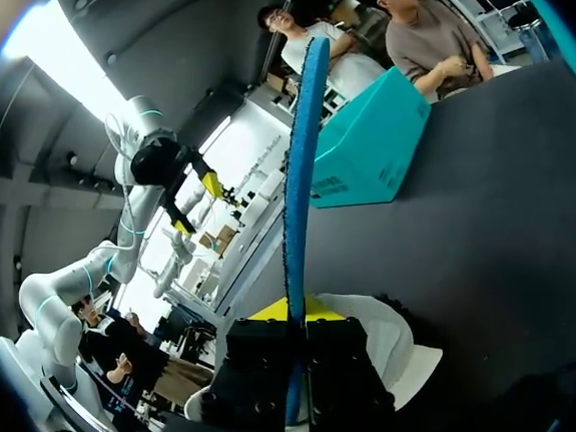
Q: Give me the range from the camera to the spot at pixel (x=166, y=254).
A: approx. 4.29 meters
Q: Give me the range from the camera to the spot at pixel (x=235, y=124).
A: approx. 4.69 meters
Q: Give me the range from the camera to the spot at pixel (x=184, y=278).
A: approx. 4.37 meters
Q: Give me the range from the camera to the spot at pixel (x=326, y=193).
A: approx. 0.51 meters
